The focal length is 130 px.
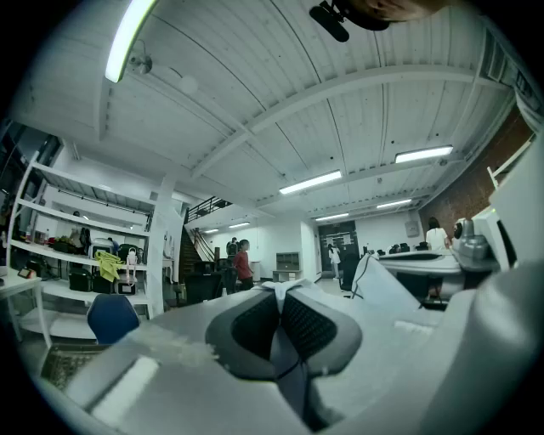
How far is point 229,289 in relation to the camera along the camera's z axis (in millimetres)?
2041

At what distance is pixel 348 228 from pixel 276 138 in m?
4.721

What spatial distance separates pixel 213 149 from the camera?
1.766m

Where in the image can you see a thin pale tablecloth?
(283,290)

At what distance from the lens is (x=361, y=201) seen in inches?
146.29

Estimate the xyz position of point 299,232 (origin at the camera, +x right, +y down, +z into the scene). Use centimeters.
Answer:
(75.0, 31.9, 407.3)

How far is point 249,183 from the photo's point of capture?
9.269 feet

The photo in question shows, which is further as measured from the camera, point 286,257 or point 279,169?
point 286,257

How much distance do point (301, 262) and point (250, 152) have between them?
3269 mm

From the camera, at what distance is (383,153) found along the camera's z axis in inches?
68.68

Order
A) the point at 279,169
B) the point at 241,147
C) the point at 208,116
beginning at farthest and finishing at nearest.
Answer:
the point at 279,169 → the point at 241,147 → the point at 208,116

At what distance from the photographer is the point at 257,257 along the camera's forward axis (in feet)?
15.540

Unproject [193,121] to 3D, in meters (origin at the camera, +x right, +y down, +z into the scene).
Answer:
(-1.073, -1.318, 1.231)

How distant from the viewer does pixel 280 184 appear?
2897mm

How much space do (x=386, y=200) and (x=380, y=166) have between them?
6.089ft

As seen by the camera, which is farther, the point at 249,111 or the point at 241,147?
the point at 241,147

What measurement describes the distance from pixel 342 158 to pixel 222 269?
2.868 metres

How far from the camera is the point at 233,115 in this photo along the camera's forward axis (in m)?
1.264
